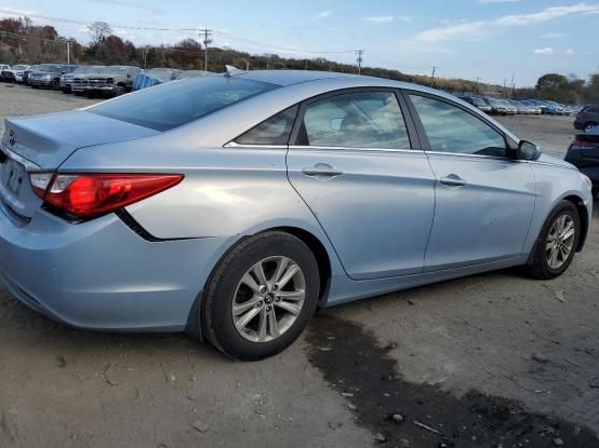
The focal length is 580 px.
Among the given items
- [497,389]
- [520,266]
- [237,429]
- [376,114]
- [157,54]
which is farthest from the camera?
[157,54]

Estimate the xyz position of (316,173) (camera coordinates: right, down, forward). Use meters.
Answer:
(0.09, -0.28, 3.18)

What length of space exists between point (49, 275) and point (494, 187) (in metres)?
2.95

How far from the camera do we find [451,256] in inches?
156

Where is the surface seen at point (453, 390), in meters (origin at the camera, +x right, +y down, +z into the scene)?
(0.80, 0.86, 3.05)

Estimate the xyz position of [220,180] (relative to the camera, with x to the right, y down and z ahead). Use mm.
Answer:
(-386, -210, 2827)

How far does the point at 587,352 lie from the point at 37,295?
3139 millimetres

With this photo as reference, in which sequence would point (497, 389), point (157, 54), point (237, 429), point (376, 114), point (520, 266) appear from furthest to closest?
point (157, 54) > point (520, 266) > point (376, 114) > point (497, 389) > point (237, 429)

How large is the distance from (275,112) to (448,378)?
5.62 ft

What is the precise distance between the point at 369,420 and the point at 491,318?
1.62 m

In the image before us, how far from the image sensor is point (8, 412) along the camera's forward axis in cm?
258

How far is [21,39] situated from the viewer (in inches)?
2990

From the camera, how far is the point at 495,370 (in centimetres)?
328

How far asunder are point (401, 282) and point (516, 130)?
28.2 m

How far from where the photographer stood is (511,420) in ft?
9.25

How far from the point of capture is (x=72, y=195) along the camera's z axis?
2581 millimetres

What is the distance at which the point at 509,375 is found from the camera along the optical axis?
324 centimetres

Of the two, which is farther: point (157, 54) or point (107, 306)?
point (157, 54)

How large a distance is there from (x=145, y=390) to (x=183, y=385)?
18cm

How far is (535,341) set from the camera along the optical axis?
3697 millimetres

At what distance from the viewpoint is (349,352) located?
3.40 m

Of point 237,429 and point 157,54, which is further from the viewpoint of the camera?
point 157,54
